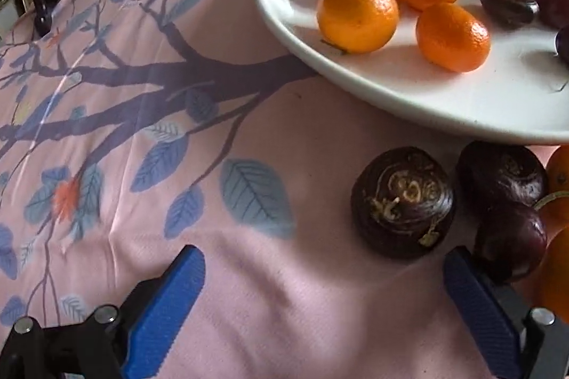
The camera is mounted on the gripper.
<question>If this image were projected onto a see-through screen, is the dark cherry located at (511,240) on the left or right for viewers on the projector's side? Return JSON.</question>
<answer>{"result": "right"}</answer>
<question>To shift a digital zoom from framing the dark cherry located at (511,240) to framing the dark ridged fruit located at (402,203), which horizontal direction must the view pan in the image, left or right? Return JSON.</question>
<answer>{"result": "left"}</answer>
